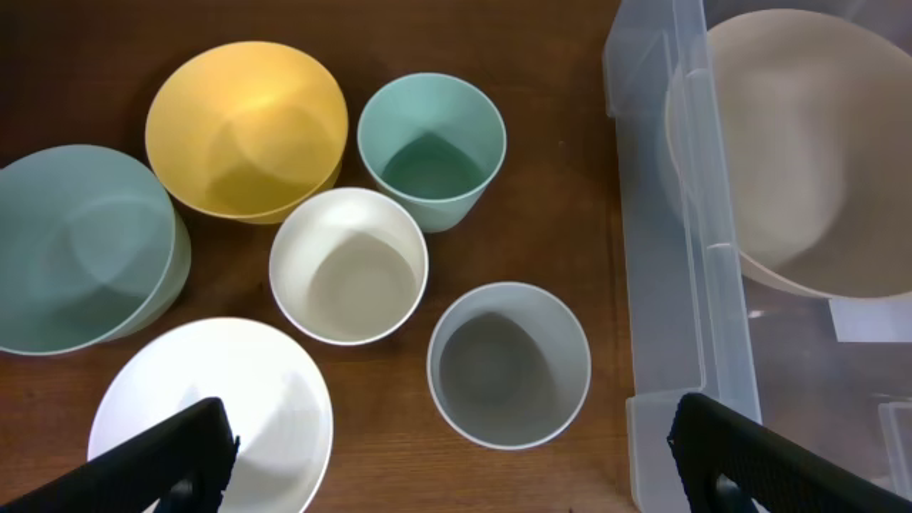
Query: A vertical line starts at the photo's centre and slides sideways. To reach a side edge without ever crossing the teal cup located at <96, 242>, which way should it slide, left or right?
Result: Right
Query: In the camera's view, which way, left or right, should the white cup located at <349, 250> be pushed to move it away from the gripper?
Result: Left
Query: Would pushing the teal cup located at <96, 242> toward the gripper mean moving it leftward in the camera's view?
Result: No
